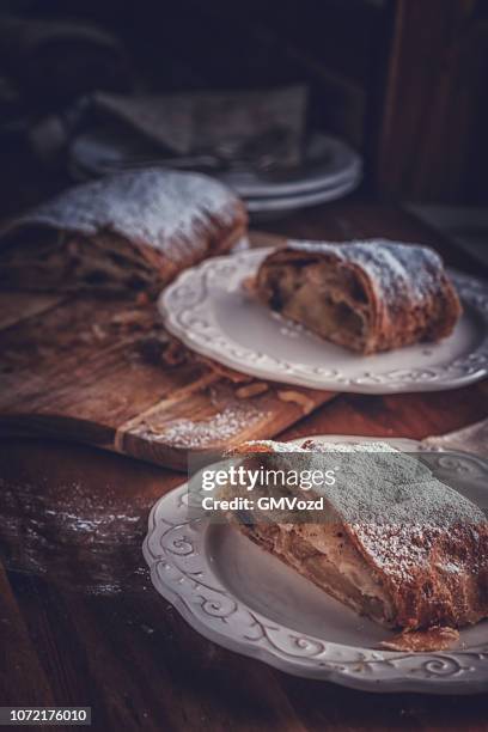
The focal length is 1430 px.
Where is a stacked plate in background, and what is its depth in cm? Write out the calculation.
Position in the image: (246, 181)
Edge pixels: (69, 154), (359, 181)
Apparent size = sqrt((359 - 69)^2 + (181 - 154)^2) = 291 px
Real size ≈ 21.0 cm
Distance = focal length * real size / apparent size = 1430 * 21.0 / 291 = 103.2 cm
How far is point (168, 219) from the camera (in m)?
0.895
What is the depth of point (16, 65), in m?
1.271
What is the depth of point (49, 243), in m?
0.897
